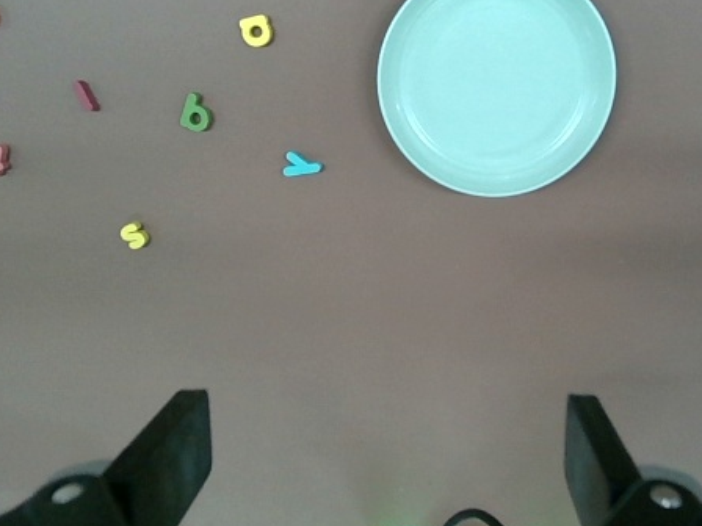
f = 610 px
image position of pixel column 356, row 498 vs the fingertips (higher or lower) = lower
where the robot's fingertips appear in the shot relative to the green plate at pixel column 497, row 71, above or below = below
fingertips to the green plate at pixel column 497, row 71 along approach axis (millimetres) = 377
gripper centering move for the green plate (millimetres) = right by 70 and up by 117
